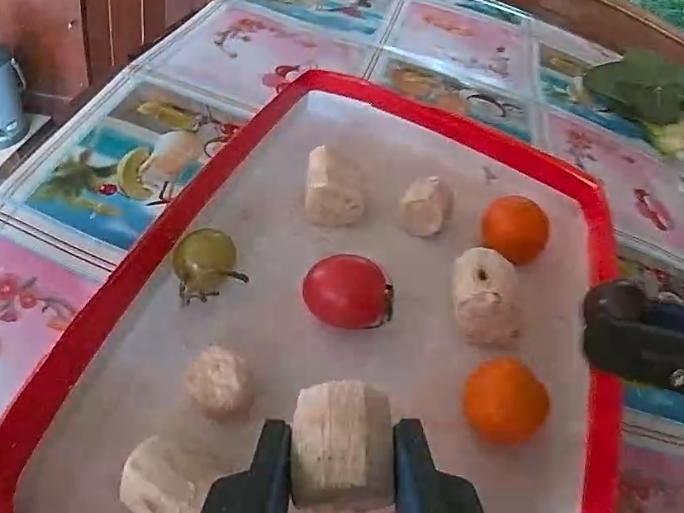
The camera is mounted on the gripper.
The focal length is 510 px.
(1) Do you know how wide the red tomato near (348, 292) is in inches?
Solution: 1.4 in
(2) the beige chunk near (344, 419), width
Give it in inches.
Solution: 0.9 in
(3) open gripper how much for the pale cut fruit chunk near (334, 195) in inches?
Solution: 1.0 in
